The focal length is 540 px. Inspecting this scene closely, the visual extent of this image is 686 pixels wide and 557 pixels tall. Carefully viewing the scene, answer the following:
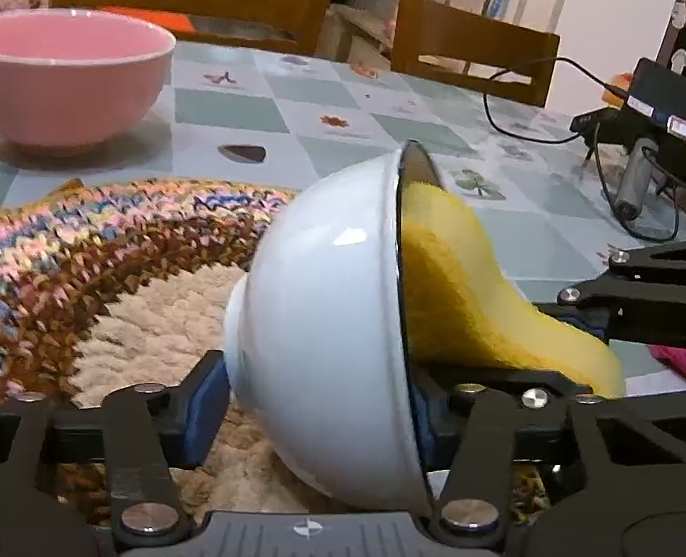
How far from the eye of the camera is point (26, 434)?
0.077 metres

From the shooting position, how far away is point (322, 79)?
25.11 inches

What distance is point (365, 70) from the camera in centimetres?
72.0

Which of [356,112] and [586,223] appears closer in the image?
[586,223]

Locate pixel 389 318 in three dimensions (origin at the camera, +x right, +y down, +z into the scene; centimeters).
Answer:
(0.9, 0.8, 10.3)

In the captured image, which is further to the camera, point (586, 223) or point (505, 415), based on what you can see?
point (586, 223)

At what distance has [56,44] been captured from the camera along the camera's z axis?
1.168ft

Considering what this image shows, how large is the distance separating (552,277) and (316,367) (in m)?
0.300

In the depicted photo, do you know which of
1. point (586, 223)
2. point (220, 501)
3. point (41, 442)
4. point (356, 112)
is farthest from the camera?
point (356, 112)

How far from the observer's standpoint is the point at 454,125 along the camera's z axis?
2.021 feet

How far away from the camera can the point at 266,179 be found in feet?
1.216

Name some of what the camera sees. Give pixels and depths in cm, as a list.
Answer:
- checked tablecloth (297, 111): 51.6 cm
- yellow sponge (464, 285): 14.1 cm
- pink bowl (65, 89): 26.8 cm
- woven mat (7, 292): 20.6 cm
- white bowl (334, 278): 11.3 cm
- box (660, 104): 49.6 cm

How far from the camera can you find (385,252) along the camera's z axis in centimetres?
11.1

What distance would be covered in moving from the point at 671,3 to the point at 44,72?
1.153 metres

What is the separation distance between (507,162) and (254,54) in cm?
35.0

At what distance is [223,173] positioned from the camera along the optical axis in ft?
1.189

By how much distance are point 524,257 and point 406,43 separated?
0.581 m

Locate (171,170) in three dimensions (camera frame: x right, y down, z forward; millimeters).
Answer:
(-115, -72, 349)
